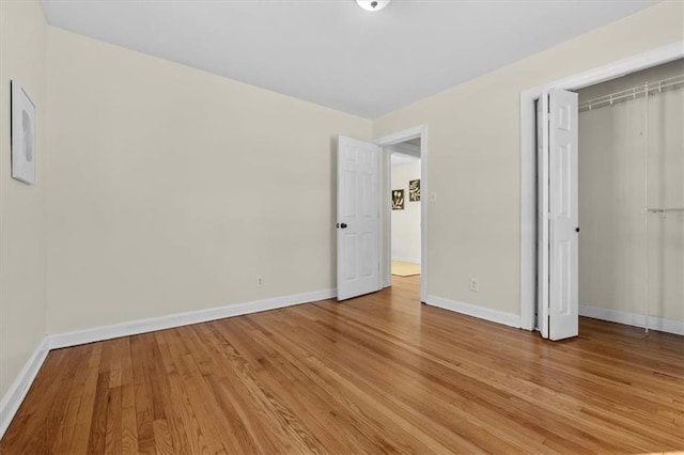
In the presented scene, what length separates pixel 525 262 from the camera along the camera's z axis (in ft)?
9.36

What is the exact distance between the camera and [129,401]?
1710 mm

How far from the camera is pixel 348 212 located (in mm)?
4023

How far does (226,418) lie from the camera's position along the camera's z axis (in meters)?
1.55

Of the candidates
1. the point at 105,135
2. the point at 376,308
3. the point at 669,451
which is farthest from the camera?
the point at 376,308

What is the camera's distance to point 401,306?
12.0ft

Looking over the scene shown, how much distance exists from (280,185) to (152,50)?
1717 mm

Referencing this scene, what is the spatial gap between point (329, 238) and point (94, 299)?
2.50 metres

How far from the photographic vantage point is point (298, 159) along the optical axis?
3.84 metres

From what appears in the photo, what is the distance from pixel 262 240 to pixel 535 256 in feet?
9.22

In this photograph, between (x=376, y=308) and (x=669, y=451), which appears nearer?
(x=669, y=451)

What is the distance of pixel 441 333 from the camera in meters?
2.73

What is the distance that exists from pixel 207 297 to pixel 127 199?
3.86ft

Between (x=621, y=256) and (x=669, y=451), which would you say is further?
(x=621, y=256)

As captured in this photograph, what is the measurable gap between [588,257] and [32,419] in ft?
15.0

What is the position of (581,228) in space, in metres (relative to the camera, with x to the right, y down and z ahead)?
(2.59, 0.01, 3.31)

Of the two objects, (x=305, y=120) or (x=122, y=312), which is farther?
(x=305, y=120)

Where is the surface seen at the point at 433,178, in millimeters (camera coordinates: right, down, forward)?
(1099, -585, 3688)

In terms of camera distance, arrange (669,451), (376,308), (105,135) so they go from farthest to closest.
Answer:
(376,308) → (105,135) → (669,451)

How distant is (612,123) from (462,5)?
2.13 meters

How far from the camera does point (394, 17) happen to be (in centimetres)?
230

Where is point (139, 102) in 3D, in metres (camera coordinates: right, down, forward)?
(-1.84, -1.14, 2.78)

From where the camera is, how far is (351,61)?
9.66ft
